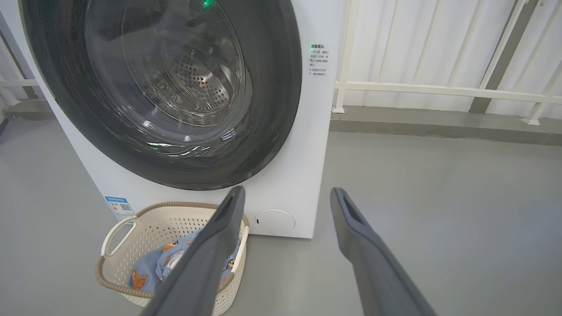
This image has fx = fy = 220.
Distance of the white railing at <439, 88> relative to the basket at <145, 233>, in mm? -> 1366 mm
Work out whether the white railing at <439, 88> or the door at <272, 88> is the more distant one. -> the white railing
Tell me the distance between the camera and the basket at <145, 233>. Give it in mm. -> 511 mm
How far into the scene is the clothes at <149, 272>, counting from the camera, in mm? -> 453 mm
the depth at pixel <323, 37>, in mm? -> 310 mm
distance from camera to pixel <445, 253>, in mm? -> 555 mm
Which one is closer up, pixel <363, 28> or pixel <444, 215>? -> pixel <444, 215>
